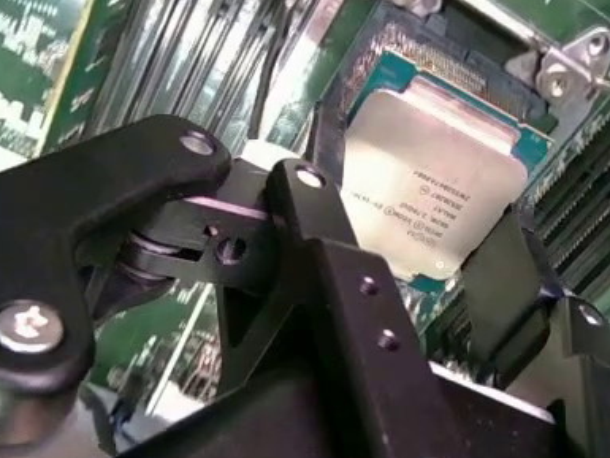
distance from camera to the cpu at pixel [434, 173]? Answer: Looks like 0.143 metres.
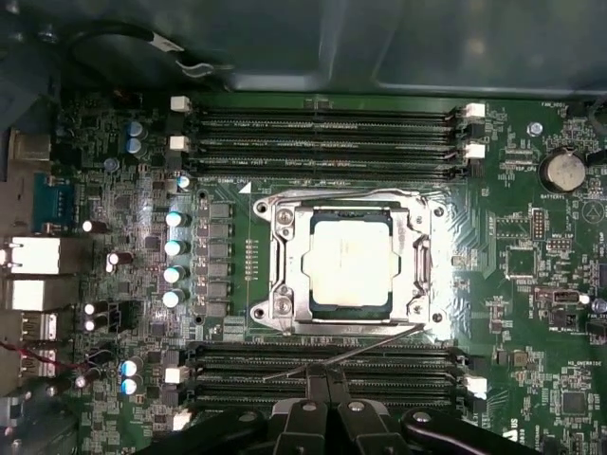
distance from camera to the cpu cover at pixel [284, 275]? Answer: Looks like 0.194 metres.
